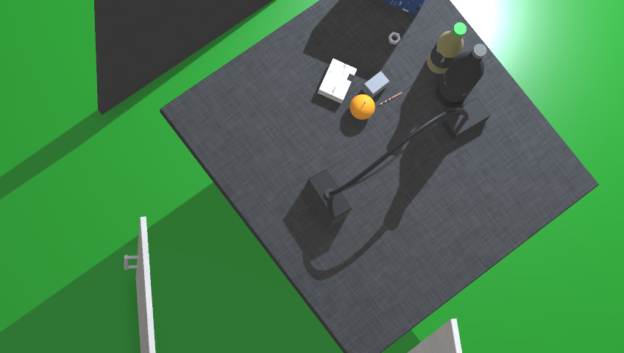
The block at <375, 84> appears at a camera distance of 11.5 feet.
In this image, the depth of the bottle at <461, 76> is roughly 11.1 feet.
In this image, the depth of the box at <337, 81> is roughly 11.5 feet.
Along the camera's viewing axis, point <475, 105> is 11.6 feet out.
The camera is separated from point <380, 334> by 11.1 feet.
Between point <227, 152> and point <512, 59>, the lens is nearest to point <227, 152>.
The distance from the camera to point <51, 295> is 12.9 feet.
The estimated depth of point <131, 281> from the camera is 13.1 feet.
